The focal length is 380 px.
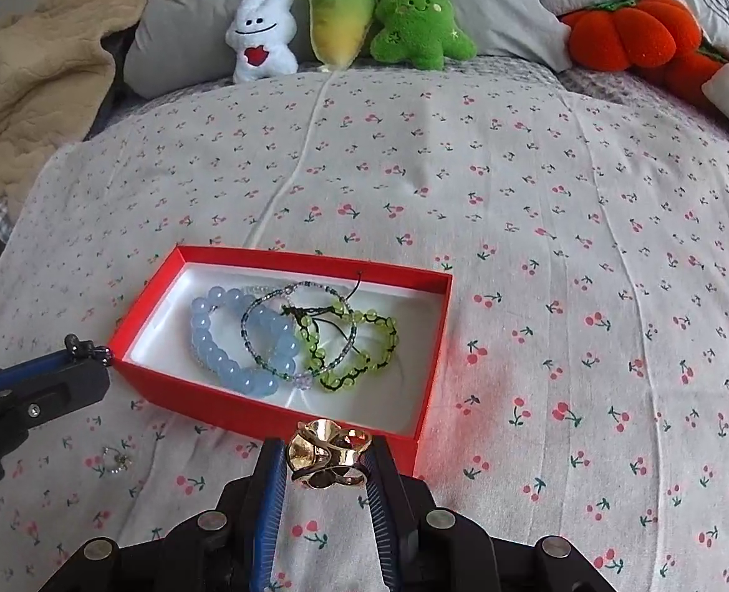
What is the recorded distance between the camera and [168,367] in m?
0.195

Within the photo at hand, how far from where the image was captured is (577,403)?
19.1 centimetres

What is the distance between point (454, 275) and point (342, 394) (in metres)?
0.126

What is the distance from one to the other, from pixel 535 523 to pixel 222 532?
155mm

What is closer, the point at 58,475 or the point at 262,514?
the point at 262,514

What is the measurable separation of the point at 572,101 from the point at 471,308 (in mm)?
350

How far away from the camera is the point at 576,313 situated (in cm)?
23.1

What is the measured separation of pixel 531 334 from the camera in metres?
0.227

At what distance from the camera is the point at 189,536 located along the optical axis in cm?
6.3

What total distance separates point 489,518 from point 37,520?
28.9cm

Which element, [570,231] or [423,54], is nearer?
[570,231]

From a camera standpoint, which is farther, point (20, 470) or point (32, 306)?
point (32, 306)

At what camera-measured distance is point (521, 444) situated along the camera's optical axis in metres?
0.179

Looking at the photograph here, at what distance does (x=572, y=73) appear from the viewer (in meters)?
0.579

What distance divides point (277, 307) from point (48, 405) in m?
0.128

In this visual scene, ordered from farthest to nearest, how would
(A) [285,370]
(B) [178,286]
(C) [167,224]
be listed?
(C) [167,224], (B) [178,286], (A) [285,370]

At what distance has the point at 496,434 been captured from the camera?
0.608 feet

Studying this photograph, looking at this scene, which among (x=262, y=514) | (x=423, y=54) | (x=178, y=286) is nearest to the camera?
(x=262, y=514)

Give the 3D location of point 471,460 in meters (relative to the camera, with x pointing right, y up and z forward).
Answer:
(0.056, -0.082, 0.178)

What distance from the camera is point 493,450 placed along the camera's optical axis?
17.9 cm

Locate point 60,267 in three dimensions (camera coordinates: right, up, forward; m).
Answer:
(-0.344, 0.046, 0.340)

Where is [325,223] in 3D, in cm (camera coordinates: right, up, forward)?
(-3.0, 5.8, 30.1)

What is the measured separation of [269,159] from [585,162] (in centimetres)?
32.7
